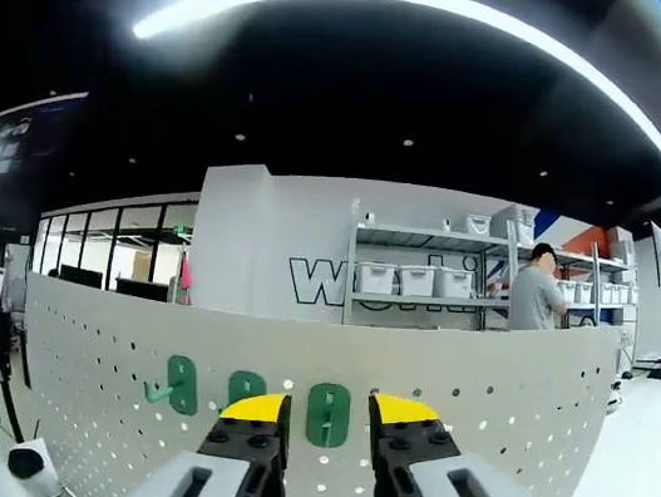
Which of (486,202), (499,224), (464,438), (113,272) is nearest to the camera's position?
(464,438)

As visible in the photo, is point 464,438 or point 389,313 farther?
point 389,313

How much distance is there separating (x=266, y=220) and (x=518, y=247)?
2.61 metres

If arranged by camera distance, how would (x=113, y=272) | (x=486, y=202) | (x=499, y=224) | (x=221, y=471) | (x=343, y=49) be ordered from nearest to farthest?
(x=221, y=471) → (x=343, y=49) → (x=499, y=224) → (x=486, y=202) → (x=113, y=272)

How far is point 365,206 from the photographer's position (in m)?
2.77

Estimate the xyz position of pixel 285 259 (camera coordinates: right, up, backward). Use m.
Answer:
(-0.456, -0.106, -2.664)

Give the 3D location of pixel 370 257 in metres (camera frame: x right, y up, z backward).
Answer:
(0.401, -0.092, -2.627)

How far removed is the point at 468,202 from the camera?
107.97 inches

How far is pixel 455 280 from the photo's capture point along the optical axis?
2096 millimetres

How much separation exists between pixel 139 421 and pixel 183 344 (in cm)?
9.2

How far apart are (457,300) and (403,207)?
3.782ft

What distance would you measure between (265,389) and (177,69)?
8.424 ft

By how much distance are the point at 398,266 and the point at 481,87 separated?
1.71 m

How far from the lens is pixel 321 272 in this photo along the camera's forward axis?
2636 mm

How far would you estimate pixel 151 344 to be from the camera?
0.15 meters

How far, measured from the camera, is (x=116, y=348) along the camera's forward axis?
0.496ft

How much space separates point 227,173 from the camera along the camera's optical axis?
2.83 metres

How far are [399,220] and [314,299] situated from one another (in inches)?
47.24

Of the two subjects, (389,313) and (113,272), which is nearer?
(389,313)

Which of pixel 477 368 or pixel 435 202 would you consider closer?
pixel 477 368

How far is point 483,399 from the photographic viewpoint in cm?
12.7

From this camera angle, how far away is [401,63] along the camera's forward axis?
161.5 centimetres

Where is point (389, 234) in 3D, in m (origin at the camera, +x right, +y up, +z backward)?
(0.517, 0.130, -2.292)
